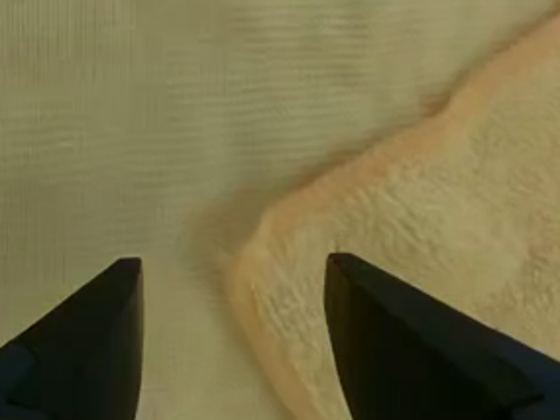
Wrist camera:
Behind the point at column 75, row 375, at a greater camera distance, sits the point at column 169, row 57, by 2 inches.
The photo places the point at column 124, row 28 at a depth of 5 inches.
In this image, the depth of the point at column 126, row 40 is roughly 5 inches.
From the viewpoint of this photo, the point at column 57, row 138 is 4 inches away.
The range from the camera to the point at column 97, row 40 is 4 inches.
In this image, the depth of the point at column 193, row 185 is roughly 5 inches.
